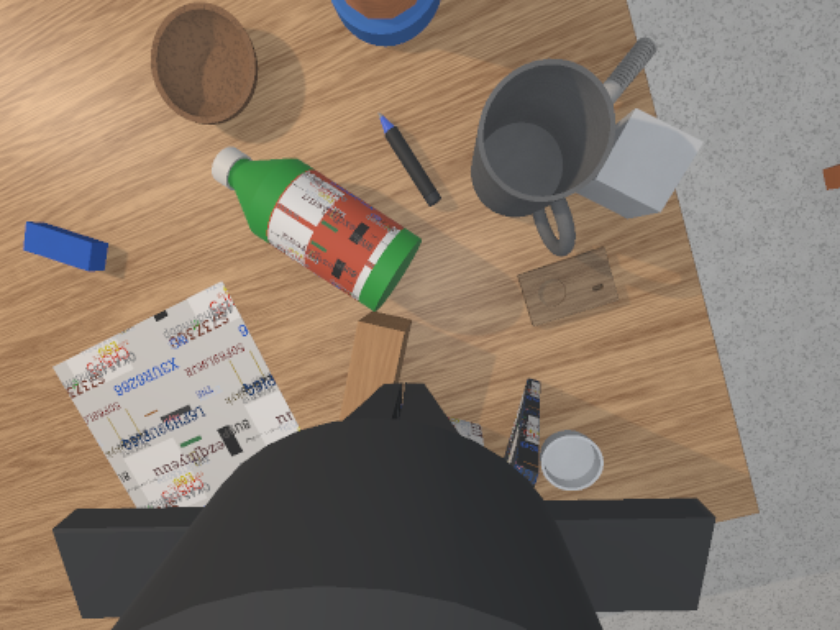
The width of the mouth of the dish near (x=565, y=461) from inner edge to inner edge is 48mm.
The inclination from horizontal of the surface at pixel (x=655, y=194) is 0°.
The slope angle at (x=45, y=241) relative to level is 0°.
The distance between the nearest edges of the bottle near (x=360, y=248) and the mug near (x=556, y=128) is 57mm.
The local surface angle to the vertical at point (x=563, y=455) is 90°.
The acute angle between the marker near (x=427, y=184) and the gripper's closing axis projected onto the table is 58°.
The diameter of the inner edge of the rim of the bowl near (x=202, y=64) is 78mm.
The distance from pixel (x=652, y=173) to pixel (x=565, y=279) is 95mm.
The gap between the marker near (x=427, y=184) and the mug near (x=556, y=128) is 28mm.
